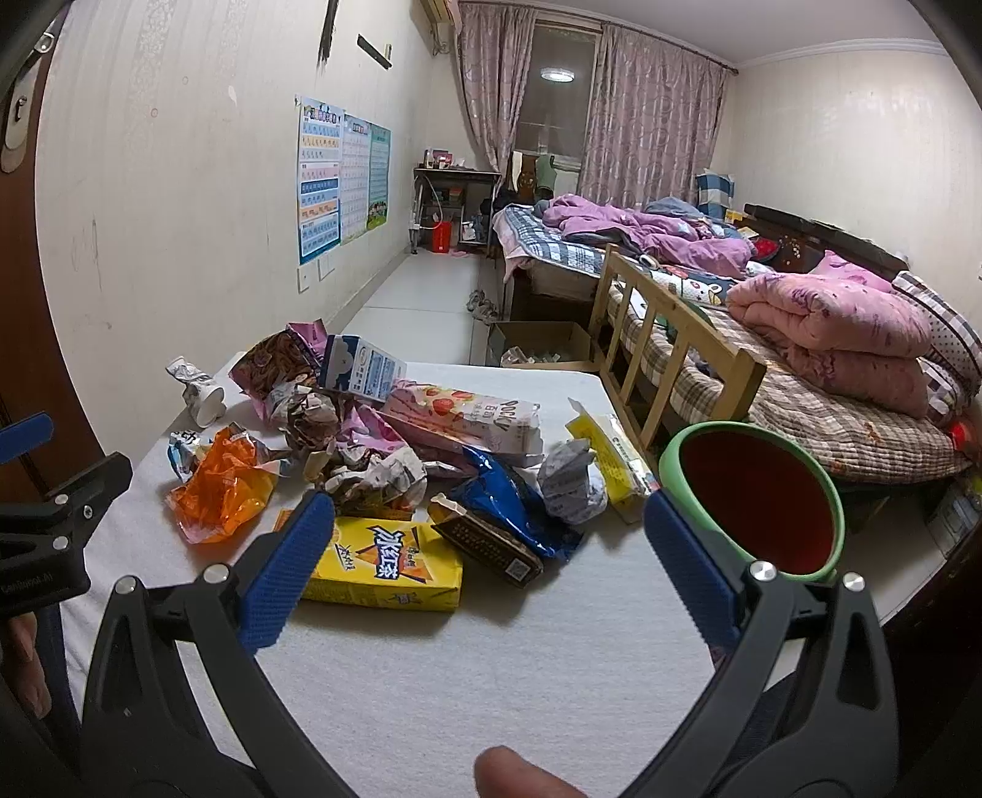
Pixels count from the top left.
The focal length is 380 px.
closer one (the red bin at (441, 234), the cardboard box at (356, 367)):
the cardboard box
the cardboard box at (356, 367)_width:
5 cm
